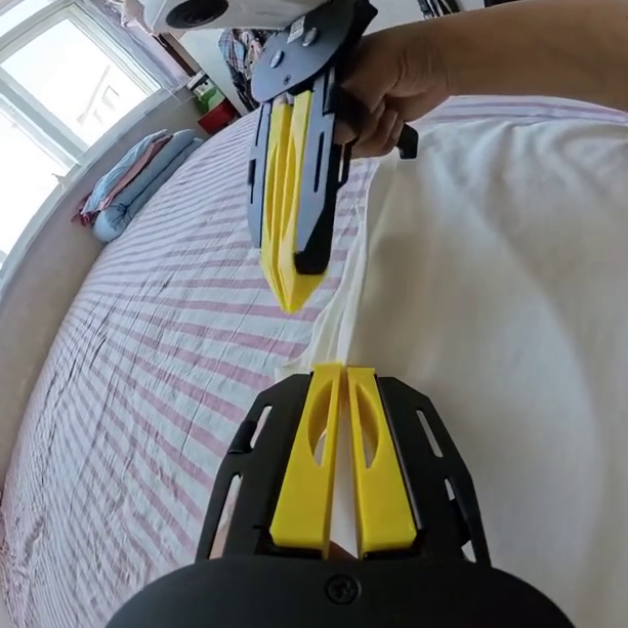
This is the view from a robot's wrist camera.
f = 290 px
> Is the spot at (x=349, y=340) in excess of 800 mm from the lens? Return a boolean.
false
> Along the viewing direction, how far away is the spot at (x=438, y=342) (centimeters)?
28 cm or so.
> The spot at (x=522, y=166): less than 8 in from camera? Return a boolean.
false
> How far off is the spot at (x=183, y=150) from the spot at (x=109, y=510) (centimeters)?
237 cm
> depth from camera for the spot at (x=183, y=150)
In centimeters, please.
About 198 cm from the camera.
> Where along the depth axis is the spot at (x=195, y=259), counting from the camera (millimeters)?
Close to 774 mm.
